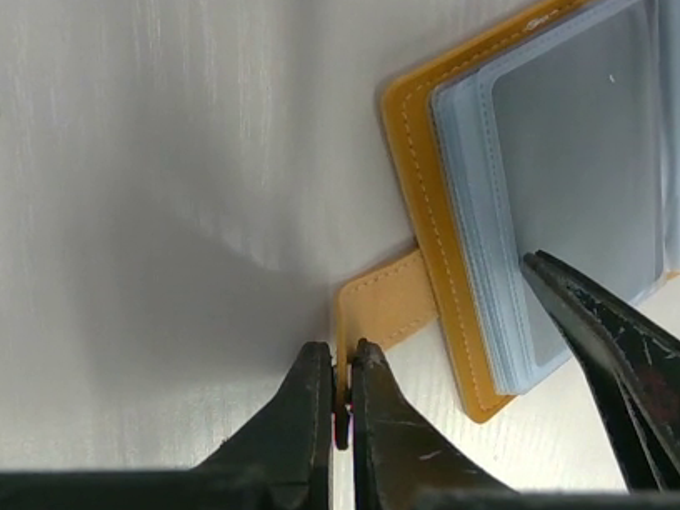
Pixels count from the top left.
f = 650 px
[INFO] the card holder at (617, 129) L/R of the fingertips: Right
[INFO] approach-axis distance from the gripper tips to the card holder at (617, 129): 53 millimetres
